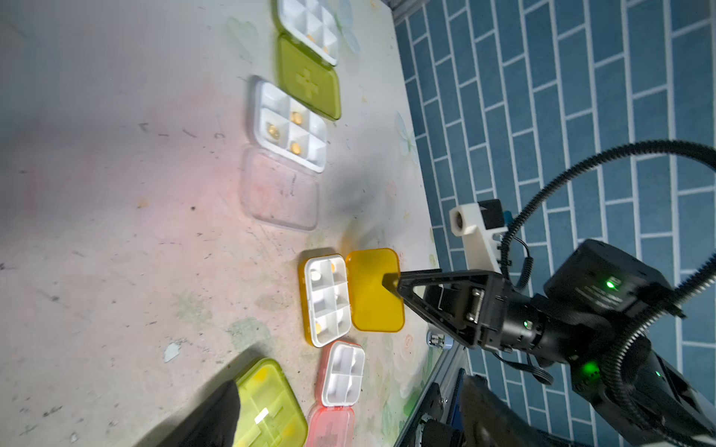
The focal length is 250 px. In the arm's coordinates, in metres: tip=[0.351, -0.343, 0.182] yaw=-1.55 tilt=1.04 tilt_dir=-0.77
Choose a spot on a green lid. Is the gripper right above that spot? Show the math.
Green lid: pixel (307, 79)
Where the gripper would land: (189, 334)
Gap right in the image: about 0.098 m
Gap up in the image: about 0.273 m
Image right, in the arm's axes = (cos(yaw), sin(yaw)) = (cos(-1.55), sin(-1.55)) = (0.021, -1.000)
Image up, in the arm's axes = (-sin(yaw), cos(yaw)) = (1.000, 0.021)
Move = gap right * image right + gap up * image up = 0.098 * (0.021, -1.000) + 0.273 * (1.000, 0.021) = (0.275, -0.092) m
Target = tip + move = (0.351, -0.343) + (0.275, -0.092) = (0.626, -0.435) m
Length of the move = sqrt(0.275^2 + (-0.092)^2) = 0.290 m
Lined up (within 0.02 m)? 0.290 >= 0.02, so no
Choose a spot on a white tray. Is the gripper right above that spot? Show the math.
White tray: pixel (277, 104)
Where the gripper would land: (189, 334)
Gap right in the image: about 0.058 m
Gap up in the image: about 0.217 m
Image right, in the arm's axes = (cos(yaw), sin(yaw)) = (cos(-1.55), sin(-1.55)) = (0.021, -1.000)
Image up, in the arm's axes = (-sin(yaw), cos(yaw)) = (1.000, 0.021)
Move = gap right * image right + gap up * image up = 0.058 * (0.021, -1.000) + 0.217 * (1.000, 0.021) = (0.218, -0.053) m
Target = tip + move = (0.351, -0.343) + (0.218, -0.053) = (0.569, -0.396) m
Length of the move = sqrt(0.218^2 + (-0.053)^2) = 0.224 m
Lined up (within 0.02 m)? 0.224 >= 0.02, so no
